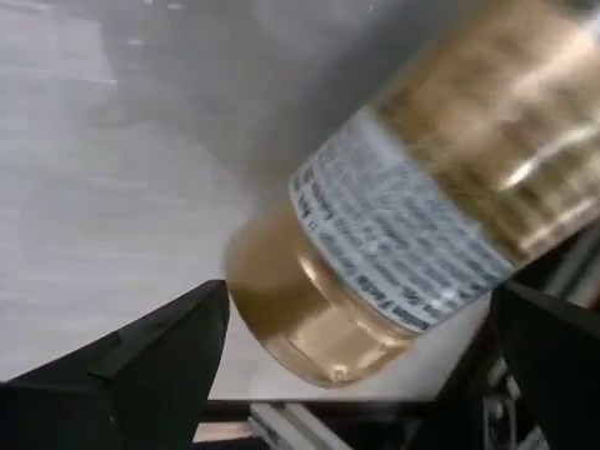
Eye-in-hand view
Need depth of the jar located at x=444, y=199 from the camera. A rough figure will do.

8 cm

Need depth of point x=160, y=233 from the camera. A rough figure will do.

15 cm

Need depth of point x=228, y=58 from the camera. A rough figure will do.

12 cm

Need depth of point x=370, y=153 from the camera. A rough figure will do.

9 cm

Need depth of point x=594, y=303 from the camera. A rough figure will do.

18 cm

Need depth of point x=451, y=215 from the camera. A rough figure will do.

8 cm

